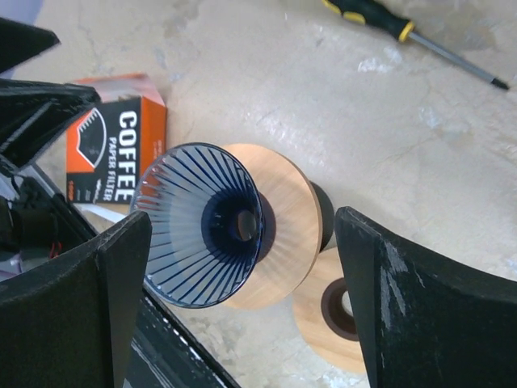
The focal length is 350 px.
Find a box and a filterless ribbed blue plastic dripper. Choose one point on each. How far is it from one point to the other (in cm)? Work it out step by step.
Box: pixel (116, 135), depth ≈ 43.3 cm
Filterless ribbed blue plastic dripper: pixel (197, 196), depth ≈ 24.8 cm
Offset across the image ≈ 14.5 cm
Depth offset = 43.3 - 24.8 = 18.5 cm
Distance = √(offset across the image² + depth offset²) = √(14.5² + 18.5²) = 23.5 cm
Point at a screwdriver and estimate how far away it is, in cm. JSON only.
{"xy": [380, 19], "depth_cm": 33.2}
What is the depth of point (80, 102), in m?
0.256
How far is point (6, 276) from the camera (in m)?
0.594
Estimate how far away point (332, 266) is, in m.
0.339
